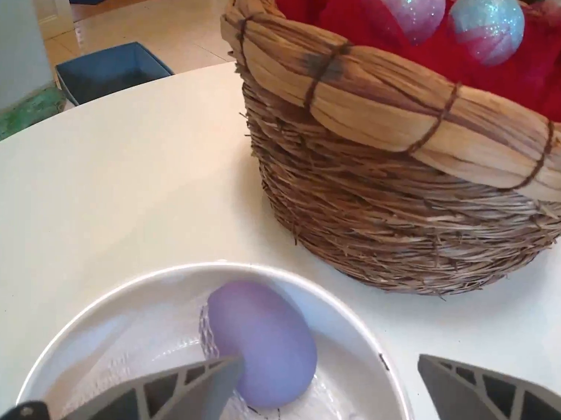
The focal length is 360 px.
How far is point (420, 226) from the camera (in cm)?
15.6
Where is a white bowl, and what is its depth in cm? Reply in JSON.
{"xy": [140, 328], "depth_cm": 14.3}
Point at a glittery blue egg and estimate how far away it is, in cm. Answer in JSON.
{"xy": [487, 19], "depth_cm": 15.7}
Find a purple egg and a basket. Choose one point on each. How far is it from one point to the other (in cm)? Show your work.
Purple egg: pixel (254, 323), depth ≈ 13.1 cm
Basket: pixel (425, 184), depth ≈ 13.1 cm
Offset in the image plane ≈ 8.1 cm
Depth offset = 13.1 − 13.1 = 0.0 cm
Straight-line distance = √(offset in the image plane² + depth offset²) = √(8.1² + 0.0²) = 8.1 cm
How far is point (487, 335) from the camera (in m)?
0.21
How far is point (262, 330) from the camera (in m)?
0.13
